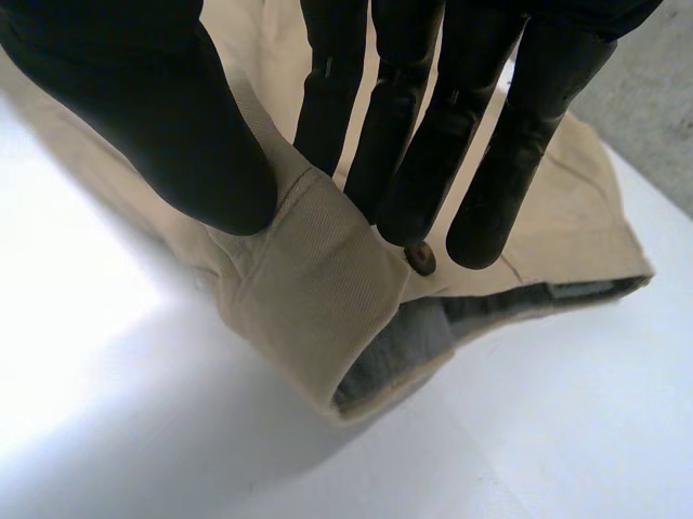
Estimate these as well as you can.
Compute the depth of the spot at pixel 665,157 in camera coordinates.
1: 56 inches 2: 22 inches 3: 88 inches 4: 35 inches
2
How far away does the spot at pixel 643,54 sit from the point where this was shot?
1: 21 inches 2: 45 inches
1
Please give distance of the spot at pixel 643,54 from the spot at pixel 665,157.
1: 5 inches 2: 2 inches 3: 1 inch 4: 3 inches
1
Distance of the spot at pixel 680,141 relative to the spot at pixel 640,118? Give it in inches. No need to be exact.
2 inches
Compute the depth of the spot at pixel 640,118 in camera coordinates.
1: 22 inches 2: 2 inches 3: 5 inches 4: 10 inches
1
